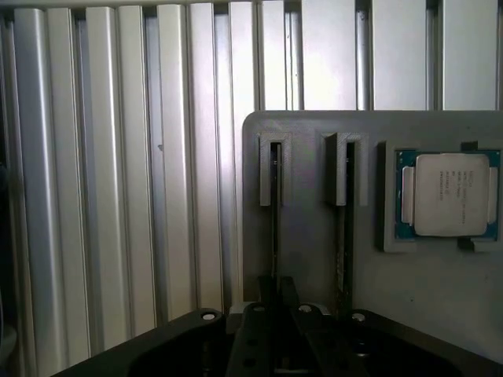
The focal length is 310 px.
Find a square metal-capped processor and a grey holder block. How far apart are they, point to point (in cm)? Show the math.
Square metal-capped processor: pixel (451, 184), depth ≈ 15.3 cm
Grey holder block: pixel (268, 137), depth ≈ 15.4 cm
Gap in the image plane ≈ 9.4 cm
Depth gap = 15.4 - 15.3 = 0.1 cm
Distance = √(gap in the image plane² + depth gap²) = √(9.4² + 0.1²) = 9.4 cm
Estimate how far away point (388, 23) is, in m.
0.169
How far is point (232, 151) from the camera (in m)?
0.173
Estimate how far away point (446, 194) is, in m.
0.153
